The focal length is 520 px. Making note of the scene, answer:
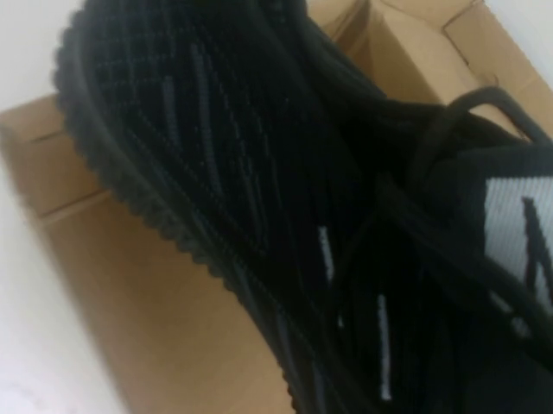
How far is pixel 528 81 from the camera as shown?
0.440 m

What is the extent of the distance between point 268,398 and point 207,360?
4.6 centimetres

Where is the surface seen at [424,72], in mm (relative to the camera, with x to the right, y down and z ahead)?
(92, -83, 310)

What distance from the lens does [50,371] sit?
306 mm

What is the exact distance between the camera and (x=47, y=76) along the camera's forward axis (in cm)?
37.3

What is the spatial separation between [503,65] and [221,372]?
337 mm

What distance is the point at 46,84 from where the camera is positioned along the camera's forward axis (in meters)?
0.370

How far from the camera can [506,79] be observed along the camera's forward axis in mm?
437

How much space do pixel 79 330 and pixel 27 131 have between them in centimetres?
14.0

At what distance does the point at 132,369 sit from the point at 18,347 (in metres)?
0.068

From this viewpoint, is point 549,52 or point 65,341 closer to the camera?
point 65,341

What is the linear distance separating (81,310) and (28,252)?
5.1cm

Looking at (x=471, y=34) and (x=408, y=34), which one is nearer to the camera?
(x=408, y=34)

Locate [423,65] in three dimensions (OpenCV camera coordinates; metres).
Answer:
(0.093, -0.089, 0.316)

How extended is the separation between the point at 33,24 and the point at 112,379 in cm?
26.2

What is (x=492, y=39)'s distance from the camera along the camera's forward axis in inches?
17.43

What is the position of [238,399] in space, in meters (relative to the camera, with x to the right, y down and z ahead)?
(-0.019, 0.115, 0.321)

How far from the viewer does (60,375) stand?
30.7 centimetres

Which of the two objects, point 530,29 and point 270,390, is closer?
point 270,390

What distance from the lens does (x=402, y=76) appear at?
1.023 feet

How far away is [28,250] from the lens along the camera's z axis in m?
0.327
